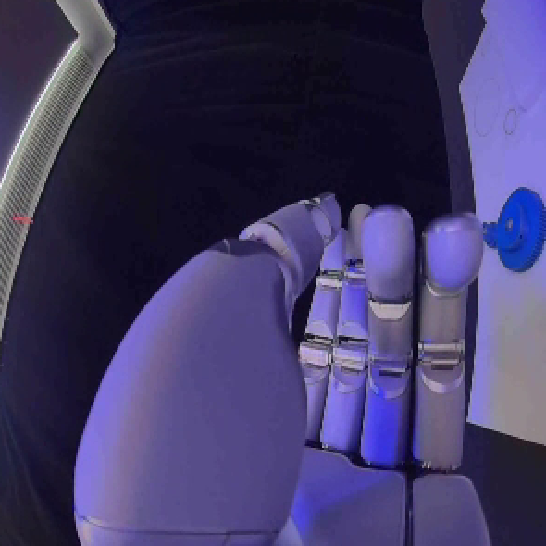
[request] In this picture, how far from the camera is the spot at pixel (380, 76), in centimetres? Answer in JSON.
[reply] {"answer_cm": 68.6}
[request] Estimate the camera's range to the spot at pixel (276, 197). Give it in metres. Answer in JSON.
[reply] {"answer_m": 0.688}
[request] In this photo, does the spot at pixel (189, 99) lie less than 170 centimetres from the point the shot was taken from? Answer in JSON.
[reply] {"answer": true}
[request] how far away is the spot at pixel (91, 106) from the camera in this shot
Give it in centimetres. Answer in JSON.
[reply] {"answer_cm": 113.7}
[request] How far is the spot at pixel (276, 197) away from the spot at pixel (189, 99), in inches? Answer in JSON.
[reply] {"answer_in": 21.1}
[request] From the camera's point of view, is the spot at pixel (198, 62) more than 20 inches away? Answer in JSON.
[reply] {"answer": true}
